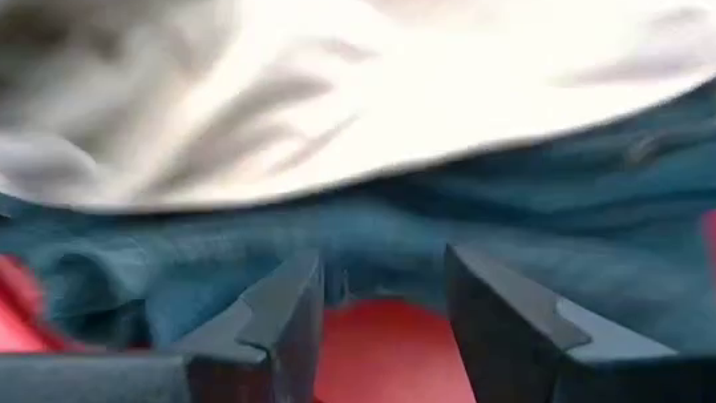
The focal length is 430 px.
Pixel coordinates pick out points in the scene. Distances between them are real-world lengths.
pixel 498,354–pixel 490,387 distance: 9 mm
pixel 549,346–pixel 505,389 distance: 18 mm
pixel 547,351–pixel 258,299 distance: 46 mm
